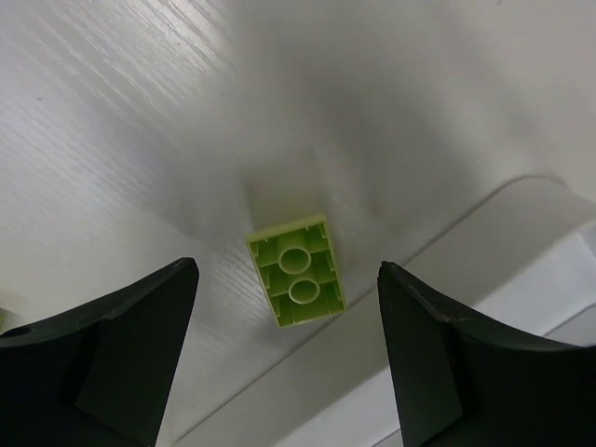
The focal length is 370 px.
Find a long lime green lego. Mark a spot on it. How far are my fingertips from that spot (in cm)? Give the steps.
Where the fingertips would meet: pixel (283, 267), depth ≈ 14.9 cm
Long lime green lego: pixel (292, 255), depth ≈ 14.8 cm
Ahead = object depth − fingertip depth = 14.8 − 14.9 = -0.1 cm
Right of the fingertips ≈ 0.4 cm
Down from the fingertips ≈ -0.5 cm
Distance = √(ahead² + right² + down²) = √((-0.1)² + 0.4² + (-0.5)²) = 0.6 cm
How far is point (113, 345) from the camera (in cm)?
8.5
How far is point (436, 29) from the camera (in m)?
0.130
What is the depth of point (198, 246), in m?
0.162
